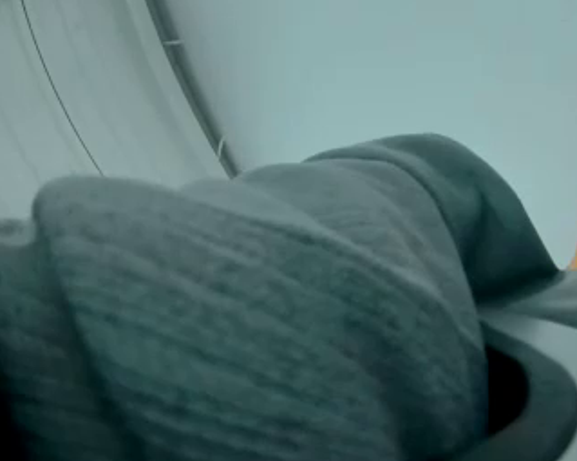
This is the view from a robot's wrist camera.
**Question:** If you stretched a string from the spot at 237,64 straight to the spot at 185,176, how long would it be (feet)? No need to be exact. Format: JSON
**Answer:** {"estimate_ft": 3}

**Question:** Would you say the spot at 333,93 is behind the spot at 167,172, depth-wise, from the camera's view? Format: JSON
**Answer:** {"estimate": false}

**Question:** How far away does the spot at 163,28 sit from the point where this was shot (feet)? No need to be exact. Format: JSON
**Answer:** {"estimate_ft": 4}

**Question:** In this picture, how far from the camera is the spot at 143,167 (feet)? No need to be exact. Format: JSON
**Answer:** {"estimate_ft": 5}

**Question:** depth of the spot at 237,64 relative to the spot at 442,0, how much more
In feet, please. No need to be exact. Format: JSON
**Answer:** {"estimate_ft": 2}

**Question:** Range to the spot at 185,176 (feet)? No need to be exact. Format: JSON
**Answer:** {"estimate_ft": 6}

